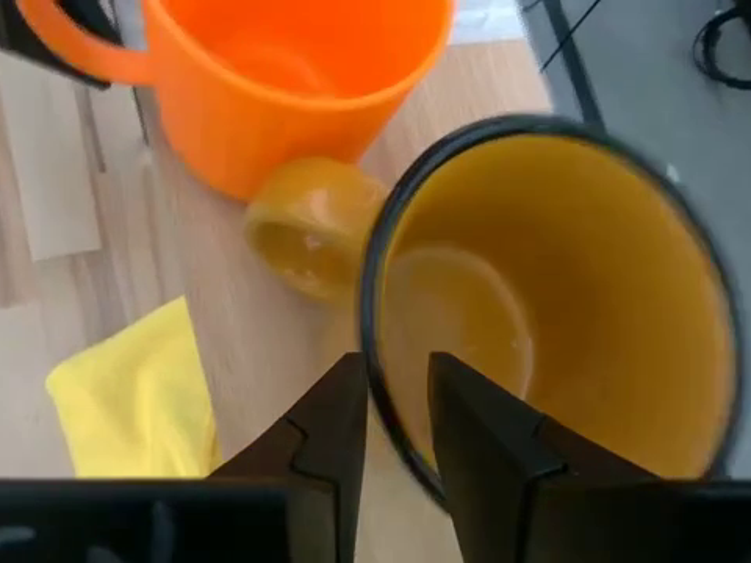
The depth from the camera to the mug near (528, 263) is 7.2 inches.
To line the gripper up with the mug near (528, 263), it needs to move 2.0 inches to the right.
